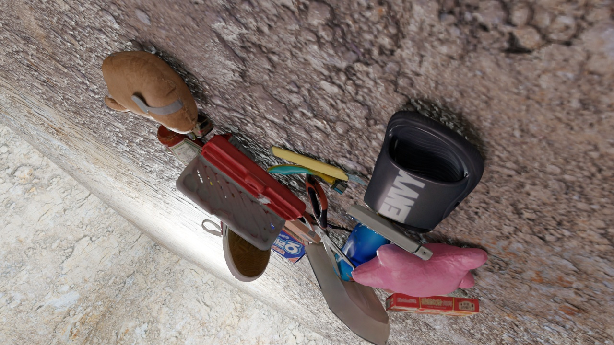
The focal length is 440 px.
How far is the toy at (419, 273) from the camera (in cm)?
68.4
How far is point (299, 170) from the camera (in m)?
0.674
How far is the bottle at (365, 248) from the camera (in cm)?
74.2
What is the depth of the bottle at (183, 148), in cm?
86.8
